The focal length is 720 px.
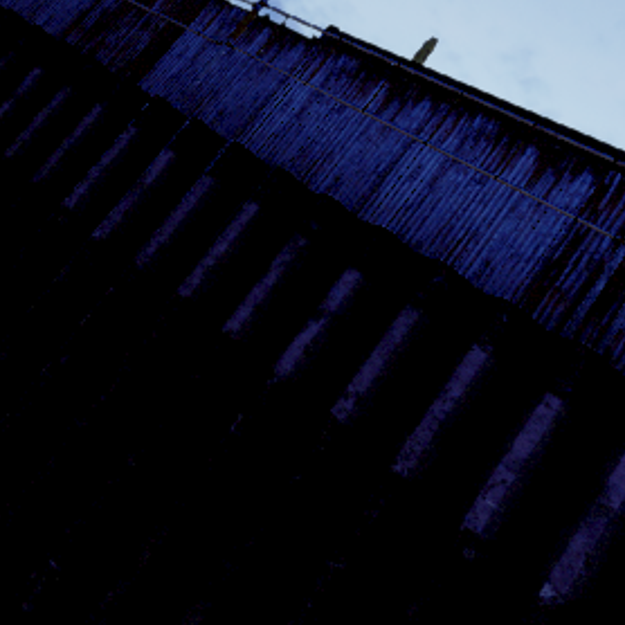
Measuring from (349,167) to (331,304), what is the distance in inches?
143

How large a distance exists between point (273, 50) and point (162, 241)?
4.63m

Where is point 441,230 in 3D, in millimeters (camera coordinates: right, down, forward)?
(1368, -890, 7535)

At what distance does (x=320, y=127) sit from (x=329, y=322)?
421 centimetres

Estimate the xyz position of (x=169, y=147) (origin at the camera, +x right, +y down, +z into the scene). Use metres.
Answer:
(-1.18, -1.38, 5.83)

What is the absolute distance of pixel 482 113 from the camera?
7.80 meters

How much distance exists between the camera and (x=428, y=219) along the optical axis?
7.60 meters

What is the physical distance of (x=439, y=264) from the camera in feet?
15.6

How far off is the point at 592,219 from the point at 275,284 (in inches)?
144

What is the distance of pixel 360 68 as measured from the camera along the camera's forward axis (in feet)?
28.0

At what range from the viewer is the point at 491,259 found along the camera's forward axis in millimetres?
7261

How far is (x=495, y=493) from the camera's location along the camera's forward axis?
423cm

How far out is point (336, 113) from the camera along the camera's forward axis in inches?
332

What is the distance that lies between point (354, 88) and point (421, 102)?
893mm

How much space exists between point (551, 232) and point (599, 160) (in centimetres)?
95

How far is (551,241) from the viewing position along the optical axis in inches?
281

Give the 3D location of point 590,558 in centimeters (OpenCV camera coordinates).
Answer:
(145, 125, 400)

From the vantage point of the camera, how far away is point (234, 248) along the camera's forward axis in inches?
210
